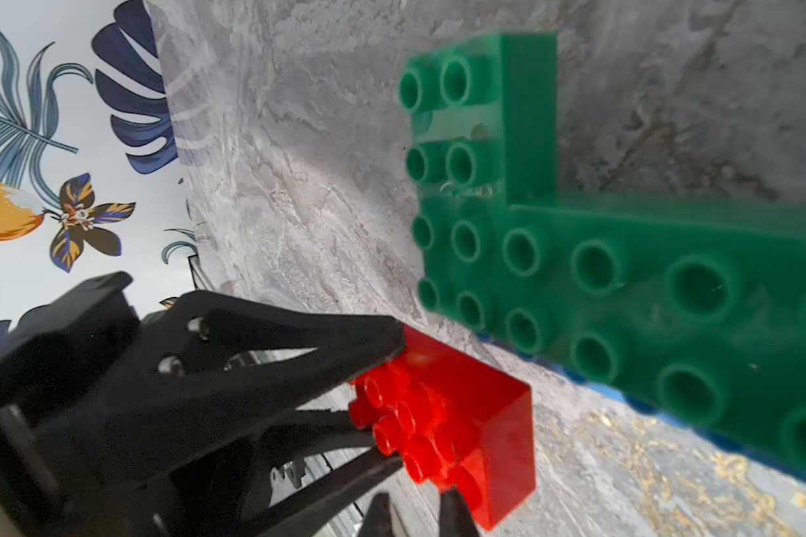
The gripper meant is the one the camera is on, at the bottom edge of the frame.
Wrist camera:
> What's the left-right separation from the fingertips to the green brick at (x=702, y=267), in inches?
It comes to 1.6 in right.
